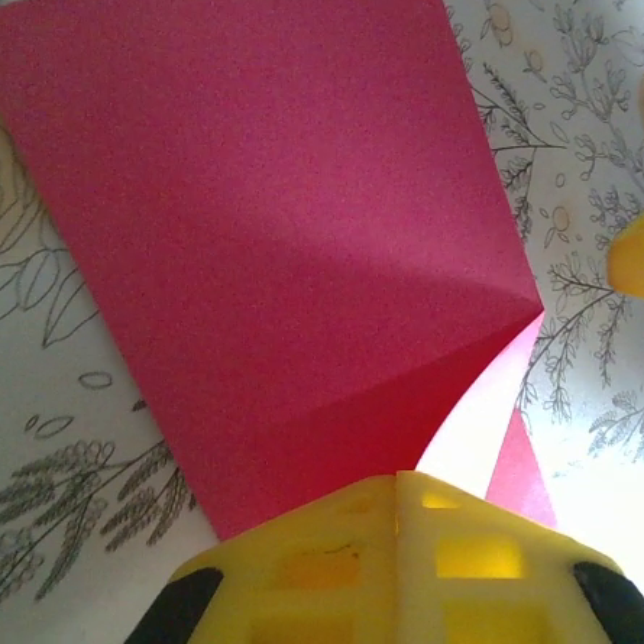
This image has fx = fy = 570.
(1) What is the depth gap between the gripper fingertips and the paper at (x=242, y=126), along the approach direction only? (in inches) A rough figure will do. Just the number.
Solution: 2
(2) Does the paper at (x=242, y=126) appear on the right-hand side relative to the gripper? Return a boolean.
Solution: False
